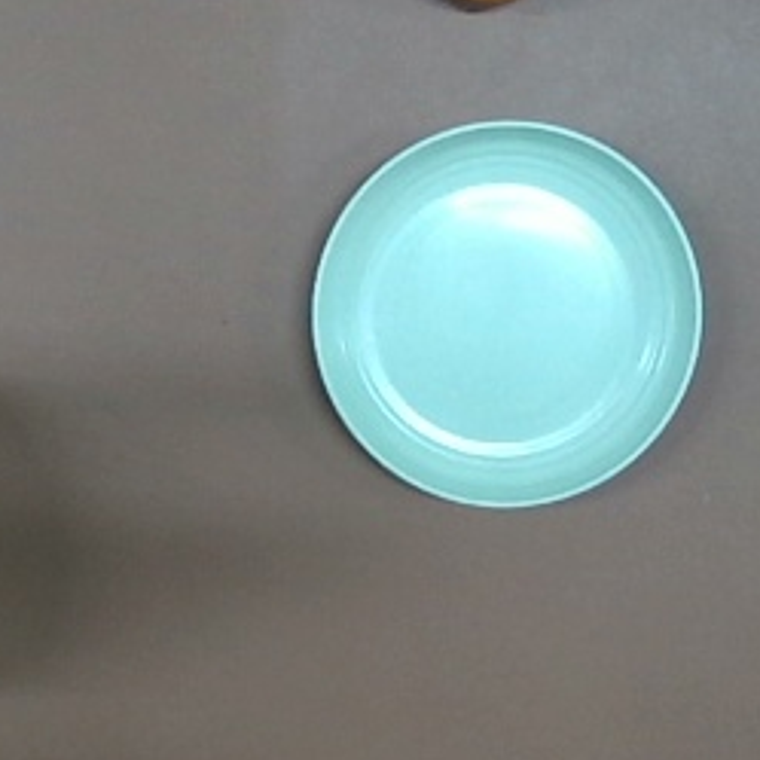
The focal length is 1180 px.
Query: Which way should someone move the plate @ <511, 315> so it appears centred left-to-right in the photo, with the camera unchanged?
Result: left
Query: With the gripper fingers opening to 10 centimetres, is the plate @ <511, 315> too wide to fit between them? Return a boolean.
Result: true
